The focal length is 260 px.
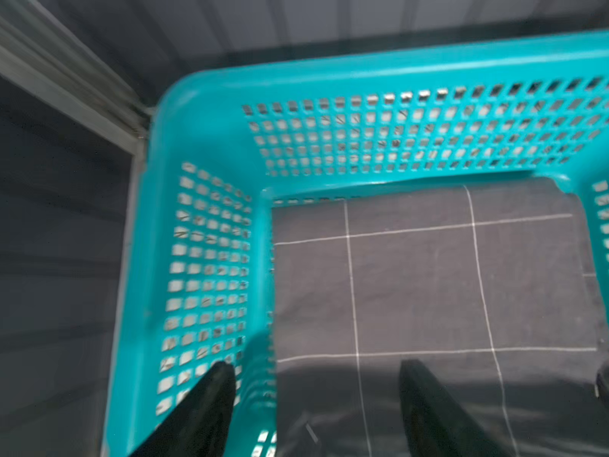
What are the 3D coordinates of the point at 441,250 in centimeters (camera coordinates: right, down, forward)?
(10.9, 1.6, 20.0)

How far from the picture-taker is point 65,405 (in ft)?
0.825

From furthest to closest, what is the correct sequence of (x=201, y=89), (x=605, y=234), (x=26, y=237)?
(x=26, y=237) → (x=605, y=234) → (x=201, y=89)

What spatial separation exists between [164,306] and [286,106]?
14.0 cm

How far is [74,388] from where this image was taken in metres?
0.260

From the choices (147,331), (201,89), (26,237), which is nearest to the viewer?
(147,331)

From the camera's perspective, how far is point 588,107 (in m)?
0.159

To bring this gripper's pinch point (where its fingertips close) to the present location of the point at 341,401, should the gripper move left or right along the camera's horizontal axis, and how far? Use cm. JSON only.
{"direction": "right", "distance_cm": 2.5}

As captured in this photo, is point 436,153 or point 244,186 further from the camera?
point 244,186

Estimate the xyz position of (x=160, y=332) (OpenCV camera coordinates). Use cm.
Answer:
(-8.2, 5.6, 15.0)

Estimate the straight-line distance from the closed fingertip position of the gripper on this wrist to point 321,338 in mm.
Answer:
115

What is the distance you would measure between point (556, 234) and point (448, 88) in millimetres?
138

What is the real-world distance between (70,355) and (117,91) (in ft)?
0.855

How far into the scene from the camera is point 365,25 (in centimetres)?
22.5

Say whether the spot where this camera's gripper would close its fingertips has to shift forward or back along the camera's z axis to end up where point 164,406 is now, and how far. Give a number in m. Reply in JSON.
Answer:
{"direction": "forward", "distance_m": 0.054}

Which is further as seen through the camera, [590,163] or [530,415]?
[590,163]

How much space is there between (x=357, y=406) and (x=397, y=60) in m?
0.219

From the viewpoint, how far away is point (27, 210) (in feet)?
0.750

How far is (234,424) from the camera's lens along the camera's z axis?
20.3 centimetres

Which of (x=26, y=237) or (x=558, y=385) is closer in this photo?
(x=558, y=385)

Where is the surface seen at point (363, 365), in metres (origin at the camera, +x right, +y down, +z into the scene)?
(0.046, 0.099, 0.197)

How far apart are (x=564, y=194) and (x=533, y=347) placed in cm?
11.3

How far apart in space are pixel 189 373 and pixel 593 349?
280mm

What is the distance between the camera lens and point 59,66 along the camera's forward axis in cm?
24.2

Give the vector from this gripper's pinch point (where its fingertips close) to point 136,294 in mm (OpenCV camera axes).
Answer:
(-96, -16, 49)

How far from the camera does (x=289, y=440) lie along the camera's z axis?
18.5 cm

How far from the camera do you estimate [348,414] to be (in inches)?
7.40
